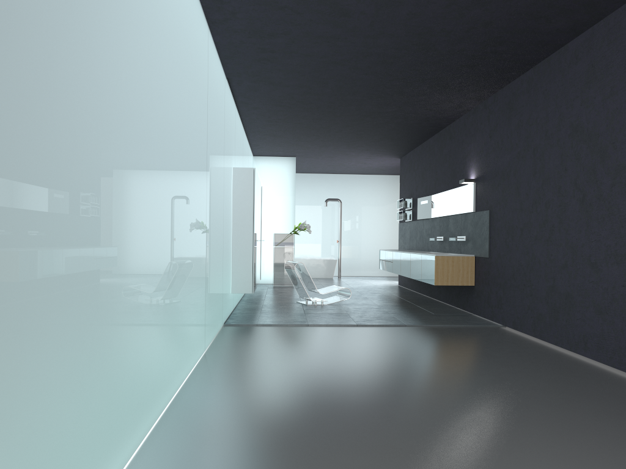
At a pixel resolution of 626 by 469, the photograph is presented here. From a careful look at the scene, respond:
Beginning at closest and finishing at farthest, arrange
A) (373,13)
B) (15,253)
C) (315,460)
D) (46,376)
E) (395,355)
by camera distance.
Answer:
(15,253)
(46,376)
(315,460)
(373,13)
(395,355)

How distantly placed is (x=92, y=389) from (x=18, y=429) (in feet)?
2.36

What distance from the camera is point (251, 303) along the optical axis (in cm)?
1105

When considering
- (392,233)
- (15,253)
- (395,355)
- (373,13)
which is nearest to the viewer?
(15,253)

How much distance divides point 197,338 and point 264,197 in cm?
906

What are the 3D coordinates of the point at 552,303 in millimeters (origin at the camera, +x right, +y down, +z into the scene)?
(3094, 742, 6990)

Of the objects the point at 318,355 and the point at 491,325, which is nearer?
the point at 318,355

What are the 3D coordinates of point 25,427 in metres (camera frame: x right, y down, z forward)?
(-1.00, 0.63, 1.89)

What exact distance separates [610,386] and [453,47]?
4364 millimetres

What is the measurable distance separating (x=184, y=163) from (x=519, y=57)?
489 centimetres

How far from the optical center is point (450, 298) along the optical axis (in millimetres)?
11196

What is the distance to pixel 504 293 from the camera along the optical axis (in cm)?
850

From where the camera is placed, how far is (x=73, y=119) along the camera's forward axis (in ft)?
7.49

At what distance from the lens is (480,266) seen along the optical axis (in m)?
9.54

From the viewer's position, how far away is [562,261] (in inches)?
267

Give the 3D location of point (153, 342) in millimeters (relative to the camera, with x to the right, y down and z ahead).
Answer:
(-1108, 670, 3758)

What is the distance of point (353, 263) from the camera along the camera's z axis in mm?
20013

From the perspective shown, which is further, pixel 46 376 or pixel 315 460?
pixel 315 460

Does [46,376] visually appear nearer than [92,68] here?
Yes

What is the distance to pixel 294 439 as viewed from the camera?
3593mm

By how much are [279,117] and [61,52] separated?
9.00m

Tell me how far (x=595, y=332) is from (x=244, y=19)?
5268mm

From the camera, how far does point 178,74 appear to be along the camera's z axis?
14.9ft
